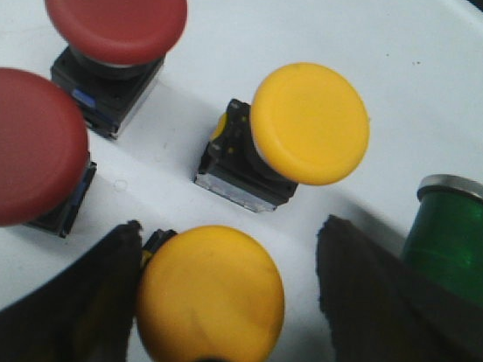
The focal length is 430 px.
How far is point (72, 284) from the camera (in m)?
0.084
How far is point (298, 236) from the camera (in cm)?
20.0
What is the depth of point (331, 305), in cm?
10.9
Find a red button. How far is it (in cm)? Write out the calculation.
Location: (18, 139)
Endpoints: (19, 70), (19, 222)
Size in the image = 222 - 70 = 152 px
Physical size ≈ 3.7 cm
Depth = focal length * physical size / size in the image = 430 * 3.7 / 152 = 10.5 cm
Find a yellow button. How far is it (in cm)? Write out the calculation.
Location: (311, 130)
Endpoints: (309, 63), (309, 184)
Size in the image = 184 - 63 = 121 px
Physical size ≈ 3.8 cm
Depth = focal length * physical size / size in the image = 430 * 3.8 / 121 = 13.5 cm
